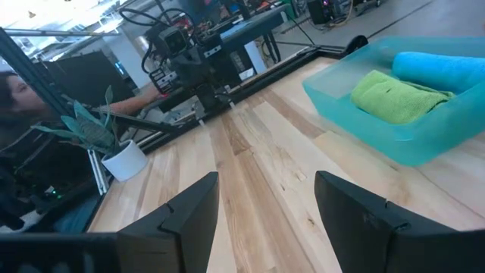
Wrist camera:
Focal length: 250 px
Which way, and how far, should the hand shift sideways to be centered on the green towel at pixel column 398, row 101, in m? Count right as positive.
+0.198

